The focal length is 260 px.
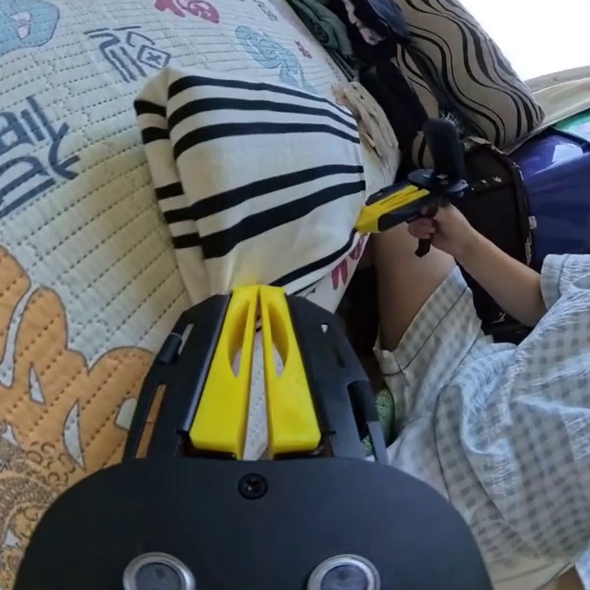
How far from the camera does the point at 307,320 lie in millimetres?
101

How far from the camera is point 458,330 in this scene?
1.240 feet

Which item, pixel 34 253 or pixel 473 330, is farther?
pixel 473 330

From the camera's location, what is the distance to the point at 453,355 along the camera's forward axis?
0.358m

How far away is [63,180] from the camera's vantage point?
0.091 metres

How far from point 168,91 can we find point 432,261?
0.466 m

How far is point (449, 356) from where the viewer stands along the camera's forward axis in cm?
35.9

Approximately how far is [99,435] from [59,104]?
18.7 centimetres

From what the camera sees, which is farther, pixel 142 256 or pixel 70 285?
pixel 142 256

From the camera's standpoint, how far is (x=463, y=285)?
16.59 inches

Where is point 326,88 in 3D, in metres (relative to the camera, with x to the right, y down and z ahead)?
(0.068, -0.365, 0.378)

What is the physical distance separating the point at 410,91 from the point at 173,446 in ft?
2.078

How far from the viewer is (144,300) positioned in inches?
4.92

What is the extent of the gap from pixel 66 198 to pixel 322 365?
143 millimetres

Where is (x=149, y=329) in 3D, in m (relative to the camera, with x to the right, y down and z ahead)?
(-0.077, 0.020, 0.125)

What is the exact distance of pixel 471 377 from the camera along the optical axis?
12.48 inches

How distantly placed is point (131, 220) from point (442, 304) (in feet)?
1.455

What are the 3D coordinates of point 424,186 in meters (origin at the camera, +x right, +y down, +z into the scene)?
(0.156, -0.124, 0.275)

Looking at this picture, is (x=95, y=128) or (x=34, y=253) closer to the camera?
(x=34, y=253)

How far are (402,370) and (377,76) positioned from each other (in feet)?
1.846

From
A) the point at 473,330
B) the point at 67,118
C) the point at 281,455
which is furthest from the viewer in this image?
the point at 473,330

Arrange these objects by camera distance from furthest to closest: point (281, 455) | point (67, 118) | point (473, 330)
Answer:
1. point (473, 330)
2. point (67, 118)
3. point (281, 455)

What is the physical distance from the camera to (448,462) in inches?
9.61
